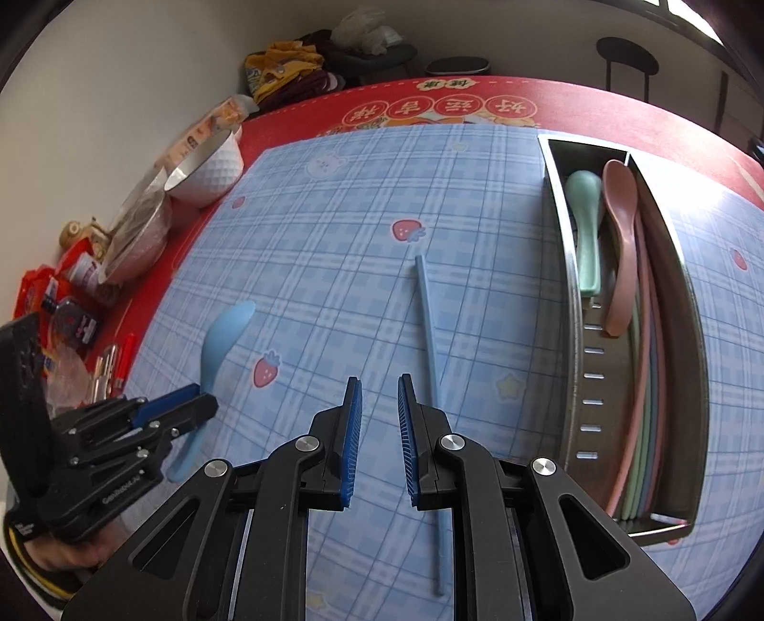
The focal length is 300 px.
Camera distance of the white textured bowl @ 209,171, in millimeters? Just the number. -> 342
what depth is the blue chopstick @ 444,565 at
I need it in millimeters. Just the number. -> 118
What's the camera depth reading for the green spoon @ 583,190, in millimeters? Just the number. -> 169
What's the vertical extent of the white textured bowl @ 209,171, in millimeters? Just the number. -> 72
